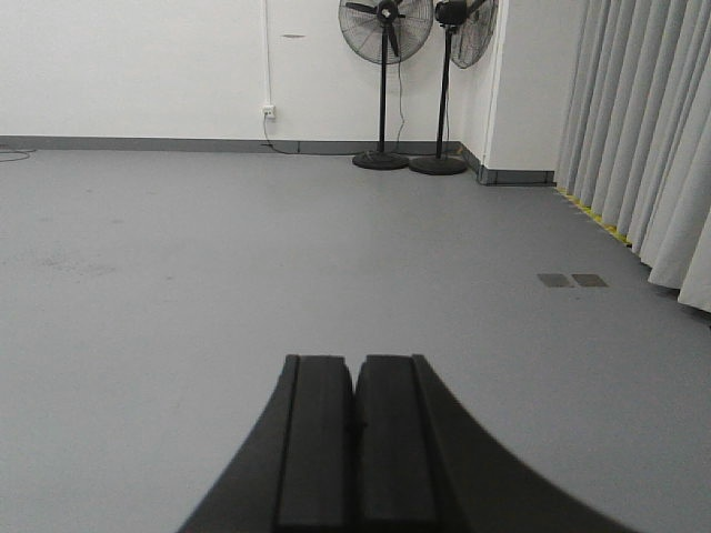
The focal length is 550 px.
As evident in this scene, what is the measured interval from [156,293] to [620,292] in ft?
5.922

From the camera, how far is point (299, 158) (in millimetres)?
3989

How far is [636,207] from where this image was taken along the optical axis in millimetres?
2465

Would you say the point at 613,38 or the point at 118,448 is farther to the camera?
the point at 613,38

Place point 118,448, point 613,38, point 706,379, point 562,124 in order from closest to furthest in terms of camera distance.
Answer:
point 118,448, point 706,379, point 613,38, point 562,124

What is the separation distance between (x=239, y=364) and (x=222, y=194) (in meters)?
1.713

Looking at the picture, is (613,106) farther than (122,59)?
No

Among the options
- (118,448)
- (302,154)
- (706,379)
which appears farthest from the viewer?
(302,154)

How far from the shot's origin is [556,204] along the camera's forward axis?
313.5cm

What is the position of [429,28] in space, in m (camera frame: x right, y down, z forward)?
(0.511, -1.493, 3.731)

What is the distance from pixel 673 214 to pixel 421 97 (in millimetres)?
2262

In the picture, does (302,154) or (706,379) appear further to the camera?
(302,154)

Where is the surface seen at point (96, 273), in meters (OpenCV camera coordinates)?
(-1.046, 0.104, 2.238)

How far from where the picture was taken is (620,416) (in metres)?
1.518

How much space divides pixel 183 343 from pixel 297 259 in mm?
739

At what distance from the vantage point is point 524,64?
10.419 feet

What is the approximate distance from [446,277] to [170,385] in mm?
1166

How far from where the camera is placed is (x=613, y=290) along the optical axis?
2193 millimetres

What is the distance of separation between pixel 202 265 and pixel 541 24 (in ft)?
7.479

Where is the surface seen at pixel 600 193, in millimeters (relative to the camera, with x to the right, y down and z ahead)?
(1274, -282, 2848)

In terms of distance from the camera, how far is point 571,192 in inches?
127.05

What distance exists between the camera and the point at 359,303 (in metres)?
2.047

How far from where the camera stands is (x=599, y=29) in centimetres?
281.4
